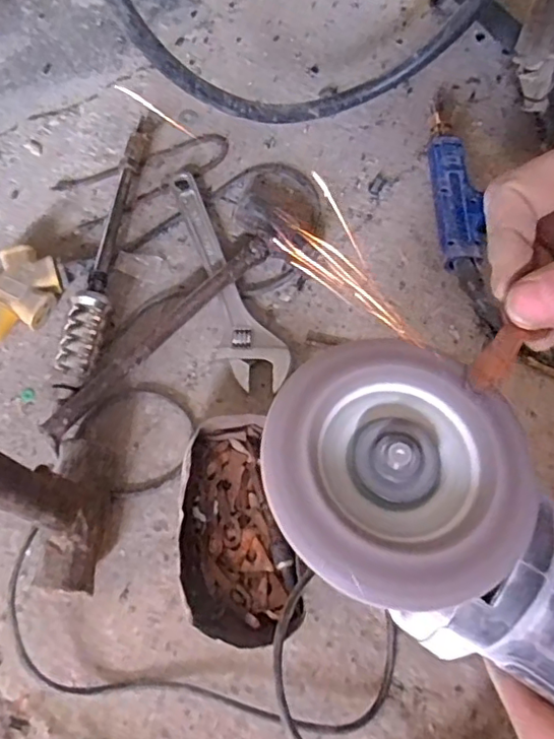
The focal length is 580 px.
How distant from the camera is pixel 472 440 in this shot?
21.2 centimetres

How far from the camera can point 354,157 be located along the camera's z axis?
2.397 ft

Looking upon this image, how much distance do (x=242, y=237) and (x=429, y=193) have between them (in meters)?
0.24

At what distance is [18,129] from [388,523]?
0.74 metres

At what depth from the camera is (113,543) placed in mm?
572

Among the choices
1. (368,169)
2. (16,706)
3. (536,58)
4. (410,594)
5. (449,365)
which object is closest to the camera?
(410,594)

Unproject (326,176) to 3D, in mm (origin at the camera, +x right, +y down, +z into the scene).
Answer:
(62, -249, 719)

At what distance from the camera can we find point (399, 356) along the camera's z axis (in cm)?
22.4

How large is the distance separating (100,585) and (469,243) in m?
0.53

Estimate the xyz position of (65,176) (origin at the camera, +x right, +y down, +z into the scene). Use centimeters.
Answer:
(-27.0, -24.8, 69.4)

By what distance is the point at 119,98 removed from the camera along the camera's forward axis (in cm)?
73.5

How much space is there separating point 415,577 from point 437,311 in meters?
0.51

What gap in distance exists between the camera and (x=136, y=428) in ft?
1.99

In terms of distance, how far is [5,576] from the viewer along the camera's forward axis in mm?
563

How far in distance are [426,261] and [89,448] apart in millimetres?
431

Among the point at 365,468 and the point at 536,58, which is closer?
the point at 365,468

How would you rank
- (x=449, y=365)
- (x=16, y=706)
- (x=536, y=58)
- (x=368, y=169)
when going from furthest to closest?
1. (x=368, y=169)
2. (x=536, y=58)
3. (x=16, y=706)
4. (x=449, y=365)

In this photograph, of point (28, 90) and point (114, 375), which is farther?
point (28, 90)

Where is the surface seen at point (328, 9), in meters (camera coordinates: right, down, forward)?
(0.076, -0.532, 0.801)

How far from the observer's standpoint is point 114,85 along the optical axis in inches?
29.30

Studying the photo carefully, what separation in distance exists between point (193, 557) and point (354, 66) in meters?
0.66

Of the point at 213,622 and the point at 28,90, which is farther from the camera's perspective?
the point at 28,90

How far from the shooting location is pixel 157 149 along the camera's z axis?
2.355 ft
